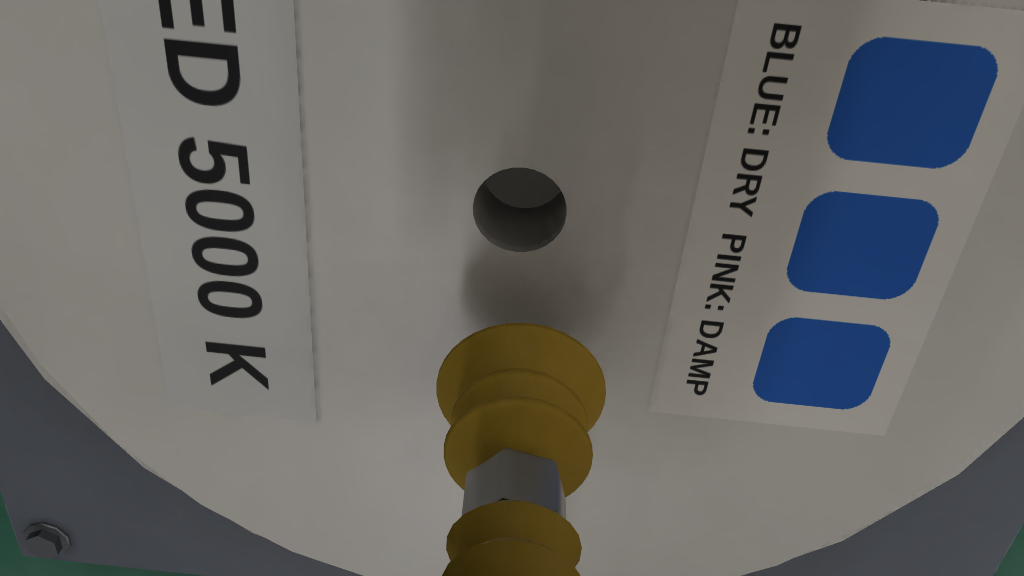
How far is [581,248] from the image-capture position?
127 millimetres

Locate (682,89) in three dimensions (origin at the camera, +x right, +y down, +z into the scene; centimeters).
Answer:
(2.3, -2.7, 11.3)

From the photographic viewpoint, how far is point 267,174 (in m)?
0.123

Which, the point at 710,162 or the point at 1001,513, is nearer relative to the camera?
the point at 710,162

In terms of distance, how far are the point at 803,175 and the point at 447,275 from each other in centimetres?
5.4

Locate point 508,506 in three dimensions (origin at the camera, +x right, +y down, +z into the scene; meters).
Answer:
(0.000, 0.025, 0.095)

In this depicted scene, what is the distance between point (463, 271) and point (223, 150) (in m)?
0.039

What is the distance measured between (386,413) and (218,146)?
5.3 centimetres

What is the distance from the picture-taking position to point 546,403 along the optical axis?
10.8 centimetres

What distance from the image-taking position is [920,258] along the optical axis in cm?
12.4

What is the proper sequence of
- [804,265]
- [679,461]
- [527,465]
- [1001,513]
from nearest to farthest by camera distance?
[527,465] < [804,265] < [679,461] < [1001,513]

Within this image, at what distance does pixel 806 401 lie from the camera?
13.9 cm

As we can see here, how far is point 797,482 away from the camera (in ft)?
0.489

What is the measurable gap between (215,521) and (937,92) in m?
0.170

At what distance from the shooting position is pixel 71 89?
119mm

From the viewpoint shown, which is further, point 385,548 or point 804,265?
point 385,548

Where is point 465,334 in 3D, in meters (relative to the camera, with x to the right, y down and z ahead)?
(-0.008, 0.008, 0.137)

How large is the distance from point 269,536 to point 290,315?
5.4 cm

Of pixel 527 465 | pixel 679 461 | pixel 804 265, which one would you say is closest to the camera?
pixel 527 465

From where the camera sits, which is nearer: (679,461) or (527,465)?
(527,465)

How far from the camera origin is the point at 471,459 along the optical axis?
11.0cm

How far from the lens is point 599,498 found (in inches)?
6.07

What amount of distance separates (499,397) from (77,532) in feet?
0.463
